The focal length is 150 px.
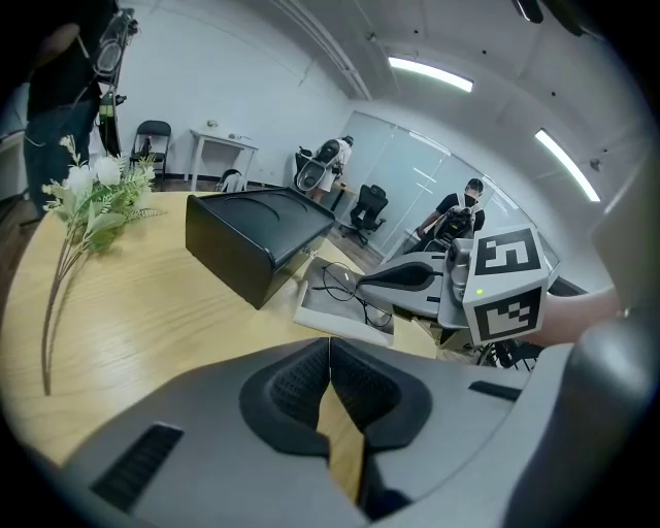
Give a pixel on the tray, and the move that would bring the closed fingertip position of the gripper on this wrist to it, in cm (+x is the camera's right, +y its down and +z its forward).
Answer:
(325, 317), offset (-1.2, 2.1, 8.8)

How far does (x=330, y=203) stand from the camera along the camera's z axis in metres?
3.266

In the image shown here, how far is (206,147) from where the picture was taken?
1619 mm

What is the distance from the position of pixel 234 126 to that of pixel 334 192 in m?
2.209

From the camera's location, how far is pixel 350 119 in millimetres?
2872

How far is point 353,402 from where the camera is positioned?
2.95 inches

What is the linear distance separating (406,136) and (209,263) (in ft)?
12.418

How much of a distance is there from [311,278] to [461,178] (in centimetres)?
349.2

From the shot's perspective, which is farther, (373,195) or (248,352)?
(373,195)

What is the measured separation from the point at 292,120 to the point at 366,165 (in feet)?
5.703

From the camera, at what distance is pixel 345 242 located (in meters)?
2.738

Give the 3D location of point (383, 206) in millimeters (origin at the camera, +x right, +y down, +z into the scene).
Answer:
(900, -893, 2423)

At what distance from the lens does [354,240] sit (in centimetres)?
302.5

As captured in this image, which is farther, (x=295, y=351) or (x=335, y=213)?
(x=335, y=213)

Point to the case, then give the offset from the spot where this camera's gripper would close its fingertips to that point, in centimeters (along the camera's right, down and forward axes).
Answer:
[258,232], offset (-9.1, -8.7, 6.6)

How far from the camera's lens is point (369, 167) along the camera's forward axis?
2.946 metres

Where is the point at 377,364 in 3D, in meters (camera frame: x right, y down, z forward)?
(0.024, 0.050, 0.066)

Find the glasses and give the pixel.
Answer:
(350, 294)

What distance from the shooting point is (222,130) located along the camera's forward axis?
159.4 cm

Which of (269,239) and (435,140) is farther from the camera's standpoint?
(435,140)
